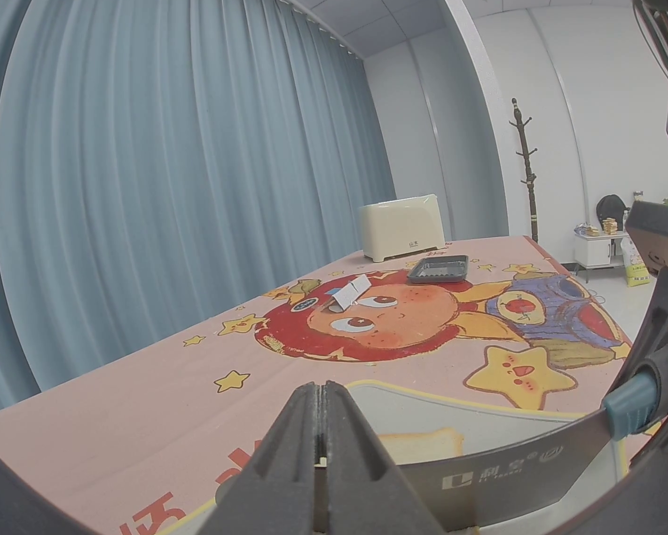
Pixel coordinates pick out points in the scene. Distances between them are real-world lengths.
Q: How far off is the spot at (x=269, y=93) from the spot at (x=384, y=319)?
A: 152.9 centimetres
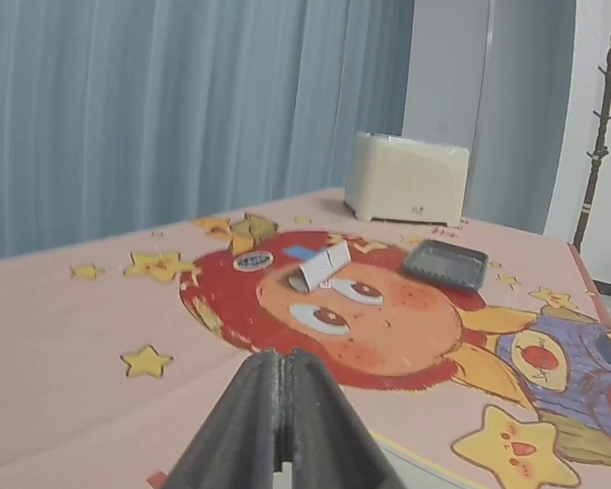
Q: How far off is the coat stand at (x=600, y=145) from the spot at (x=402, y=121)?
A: 146.7 centimetres
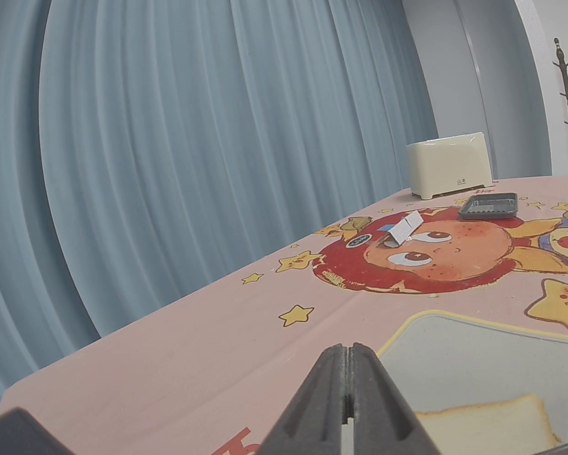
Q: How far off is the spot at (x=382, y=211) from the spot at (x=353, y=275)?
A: 34.9 centimetres
